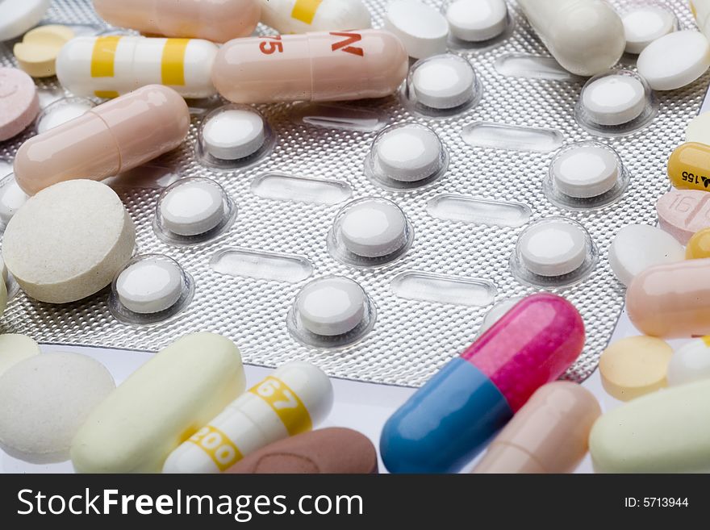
Compute the depth of pixel (422,196) in camera coordinates. Tell me briefly.
It's 6.2 inches away.
I want to know how far the cream colored round tablet seen at (635,366) is from the peach colored capsule seen at (311,67). Tell me briefly.
The distance is about 1.7 inches.
Based on this photo, what's the distance between the yellow and white striped capsule seen at (256,420) and pixel (422,196)? Tell me briefly.
It's about 1.3 inches.
Work out how far pixel (609,454) is from the camera's viewpoint. Tell me briefly.
Approximately 5.1 inches.
How far does the yellow and white striped capsule seen at (256,420) lie from the point of view of this shot? Tell me briefly.
Depth: 5.3 inches.
Along the viewing direction, how far away is the peach colored capsule seen at (311,67)? Tell me briefly.
6.3 inches, roughly.
What's the camera's distance to the large white round tablet seen at (641,250)? Tell me briefly.
I'd estimate 5.8 inches.
